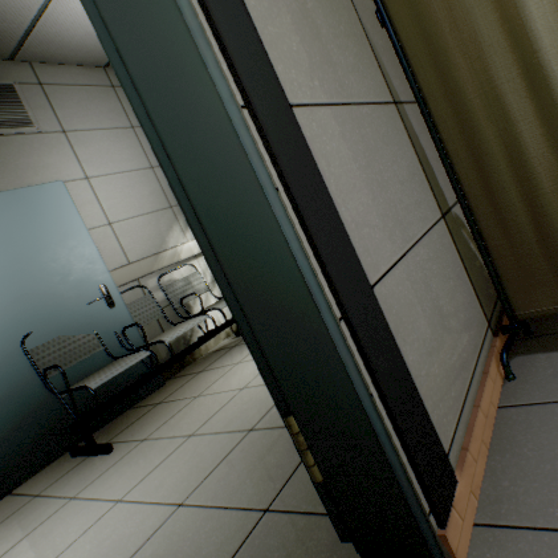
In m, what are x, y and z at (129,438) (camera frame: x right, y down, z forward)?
(-1.03, 1.09, 3.03)

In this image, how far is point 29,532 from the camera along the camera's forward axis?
228 centimetres

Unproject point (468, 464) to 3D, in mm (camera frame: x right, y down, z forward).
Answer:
(515, 499, 1149)

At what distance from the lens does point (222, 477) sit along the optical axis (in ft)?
6.19

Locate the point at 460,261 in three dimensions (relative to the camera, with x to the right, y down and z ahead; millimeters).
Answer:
(738, -72, 1689)

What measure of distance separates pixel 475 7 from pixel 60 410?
3.57 metres

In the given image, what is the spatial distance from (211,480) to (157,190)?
3577mm

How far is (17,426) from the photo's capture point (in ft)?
10.2

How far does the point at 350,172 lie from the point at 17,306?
3.07m

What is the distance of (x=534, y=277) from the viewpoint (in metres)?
1.55

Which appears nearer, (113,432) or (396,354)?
(396,354)

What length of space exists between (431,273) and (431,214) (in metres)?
0.30

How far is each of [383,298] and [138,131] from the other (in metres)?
4.48

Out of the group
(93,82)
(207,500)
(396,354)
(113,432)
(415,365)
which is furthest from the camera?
(93,82)

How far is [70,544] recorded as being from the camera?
1.96 metres

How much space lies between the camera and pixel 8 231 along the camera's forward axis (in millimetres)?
3354

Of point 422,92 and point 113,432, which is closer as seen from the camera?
point 422,92

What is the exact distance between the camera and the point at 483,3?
1322 mm

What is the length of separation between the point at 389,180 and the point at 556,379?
0.90 metres

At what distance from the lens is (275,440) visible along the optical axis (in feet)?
6.51

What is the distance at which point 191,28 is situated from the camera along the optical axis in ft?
2.69

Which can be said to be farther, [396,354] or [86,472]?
[86,472]

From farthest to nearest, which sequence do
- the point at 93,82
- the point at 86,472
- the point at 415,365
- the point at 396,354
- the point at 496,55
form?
1. the point at 93,82
2. the point at 86,472
3. the point at 496,55
4. the point at 415,365
5. the point at 396,354
